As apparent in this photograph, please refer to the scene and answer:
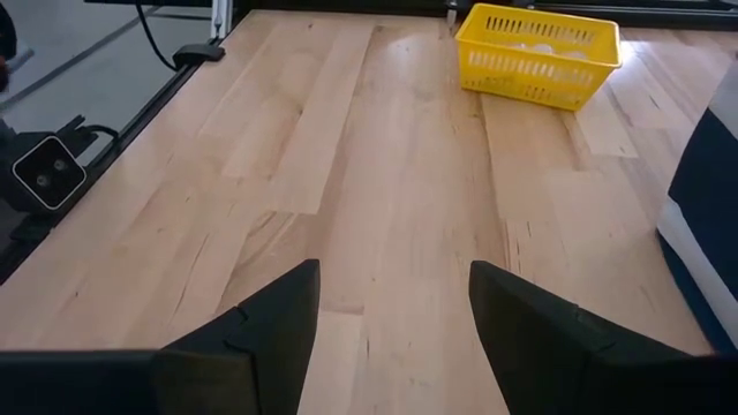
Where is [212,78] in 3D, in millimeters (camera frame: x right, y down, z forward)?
(-176, -152, 427)

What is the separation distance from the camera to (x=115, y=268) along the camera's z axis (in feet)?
0.83

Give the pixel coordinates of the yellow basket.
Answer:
(539, 52)

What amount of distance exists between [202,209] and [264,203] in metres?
0.05

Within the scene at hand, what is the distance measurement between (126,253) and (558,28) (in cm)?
48.4

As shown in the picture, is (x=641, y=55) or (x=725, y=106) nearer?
(x=725, y=106)

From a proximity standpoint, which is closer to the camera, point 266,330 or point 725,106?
point 266,330

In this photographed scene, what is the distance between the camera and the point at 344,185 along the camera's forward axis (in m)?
0.31

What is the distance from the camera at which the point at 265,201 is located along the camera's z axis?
0.972 feet

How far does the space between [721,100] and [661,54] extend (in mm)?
350

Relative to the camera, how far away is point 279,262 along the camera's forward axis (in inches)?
10.12

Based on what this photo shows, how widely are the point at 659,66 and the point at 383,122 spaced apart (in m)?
0.36

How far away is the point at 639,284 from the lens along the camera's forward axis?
0.805ft

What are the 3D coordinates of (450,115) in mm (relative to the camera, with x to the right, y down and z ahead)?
(85, -96, 377)

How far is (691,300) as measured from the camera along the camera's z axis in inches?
9.22

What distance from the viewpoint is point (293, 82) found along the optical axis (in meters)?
0.42

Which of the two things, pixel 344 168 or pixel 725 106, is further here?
pixel 344 168

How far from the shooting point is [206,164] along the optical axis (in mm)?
326
